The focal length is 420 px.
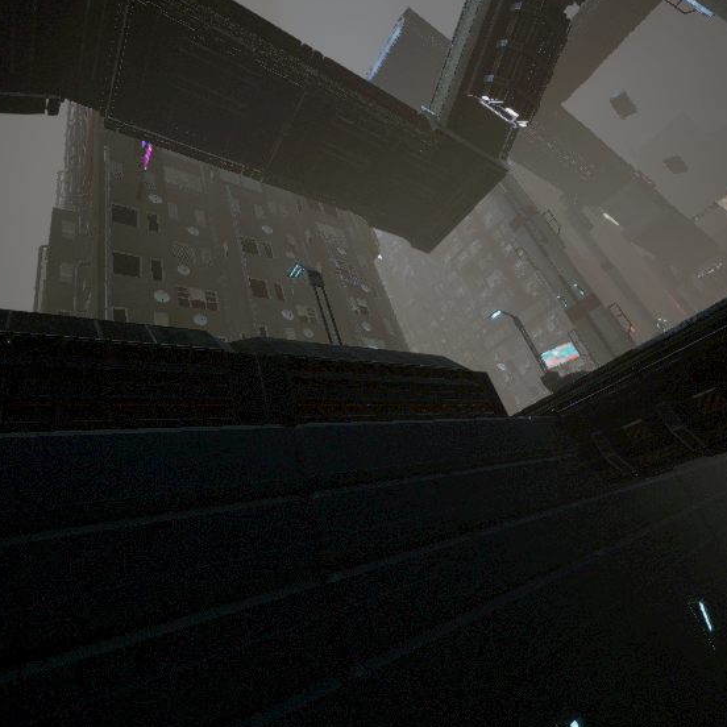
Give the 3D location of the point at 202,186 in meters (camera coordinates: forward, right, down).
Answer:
(24.86, -9.81, -10.77)

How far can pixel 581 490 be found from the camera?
29.7 feet

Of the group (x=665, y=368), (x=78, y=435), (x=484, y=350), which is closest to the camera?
(x=78, y=435)

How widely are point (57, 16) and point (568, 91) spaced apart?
130ft

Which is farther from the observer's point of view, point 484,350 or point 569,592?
point 484,350

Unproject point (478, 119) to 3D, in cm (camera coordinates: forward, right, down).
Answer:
(2010, 549, -1173)

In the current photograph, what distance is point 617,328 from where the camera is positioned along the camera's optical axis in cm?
2835

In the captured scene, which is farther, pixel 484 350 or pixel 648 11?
pixel 484 350

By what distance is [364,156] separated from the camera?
749 inches

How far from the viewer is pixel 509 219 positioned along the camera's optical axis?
3472 centimetres

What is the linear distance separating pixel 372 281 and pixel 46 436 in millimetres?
27318

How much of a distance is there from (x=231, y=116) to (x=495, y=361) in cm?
4425

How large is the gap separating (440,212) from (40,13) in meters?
17.9

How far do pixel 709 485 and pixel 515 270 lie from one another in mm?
46227

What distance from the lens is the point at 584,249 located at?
73.5 metres

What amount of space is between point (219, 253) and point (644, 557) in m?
21.8

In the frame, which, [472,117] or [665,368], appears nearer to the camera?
[665,368]

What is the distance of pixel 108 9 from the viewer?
41.3 feet

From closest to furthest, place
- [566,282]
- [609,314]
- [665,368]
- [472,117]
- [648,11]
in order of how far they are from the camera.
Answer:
[665,368] → [472,117] → [609,314] → [566,282] → [648,11]

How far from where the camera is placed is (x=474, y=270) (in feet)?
201

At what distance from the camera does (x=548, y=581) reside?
699 centimetres

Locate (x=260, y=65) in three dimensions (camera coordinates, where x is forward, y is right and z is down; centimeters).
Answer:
(1445, -367, -1056)

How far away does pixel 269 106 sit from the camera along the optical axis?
15.8 meters
